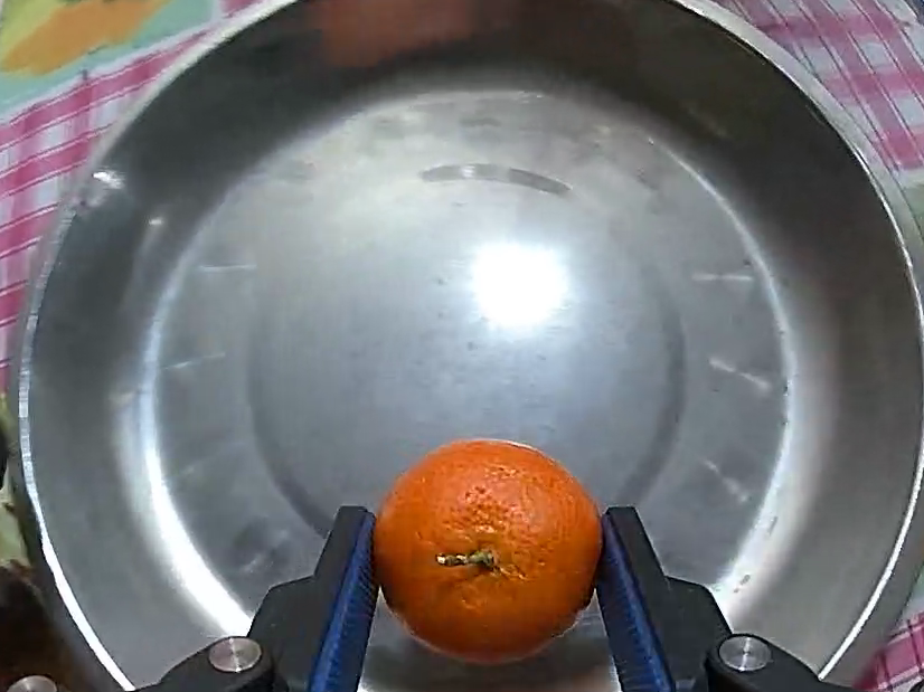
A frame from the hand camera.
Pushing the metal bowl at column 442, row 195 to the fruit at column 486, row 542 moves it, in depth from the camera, closer
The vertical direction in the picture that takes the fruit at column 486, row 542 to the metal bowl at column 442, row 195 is up.
